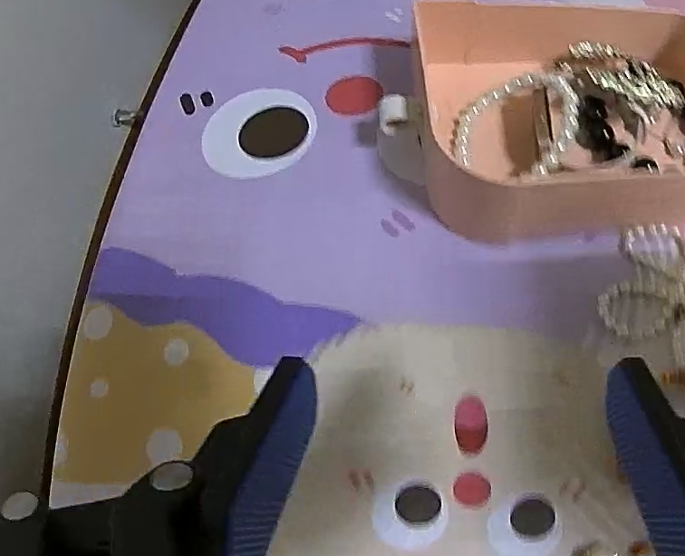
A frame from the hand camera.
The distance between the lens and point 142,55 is 44.8 in.
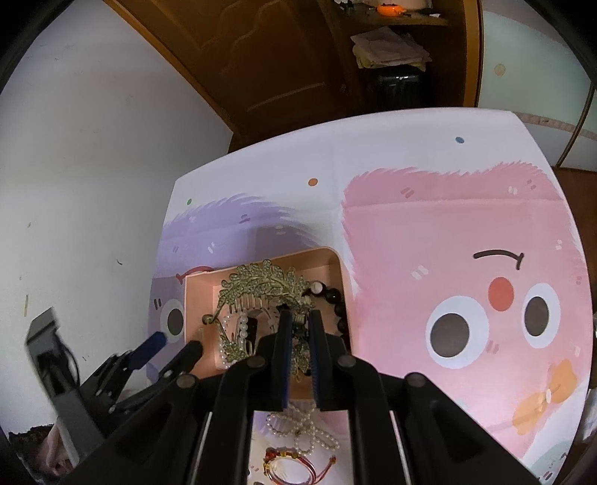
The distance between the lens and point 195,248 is 12.5 in.
